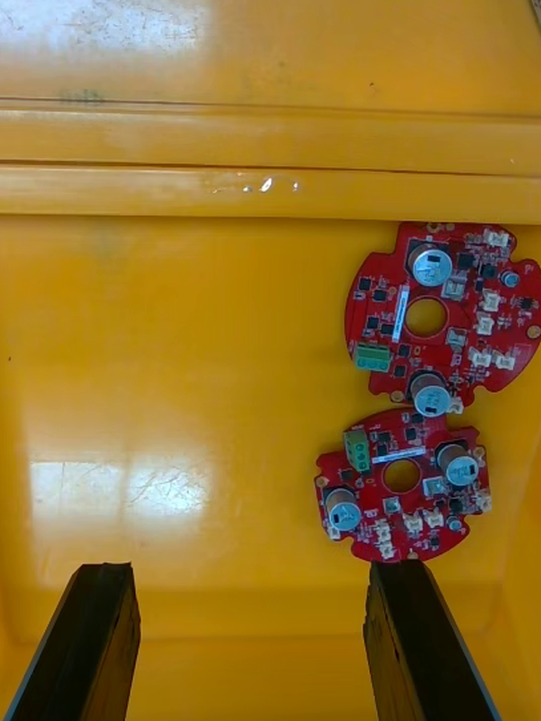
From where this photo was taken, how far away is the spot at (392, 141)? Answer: 15.9cm
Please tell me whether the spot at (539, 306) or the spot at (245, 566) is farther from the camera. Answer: The spot at (245, 566)
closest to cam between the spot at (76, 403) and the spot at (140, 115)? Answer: The spot at (140, 115)
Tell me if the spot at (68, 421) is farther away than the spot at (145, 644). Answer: No
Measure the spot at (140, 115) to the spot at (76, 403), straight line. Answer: 15.8cm
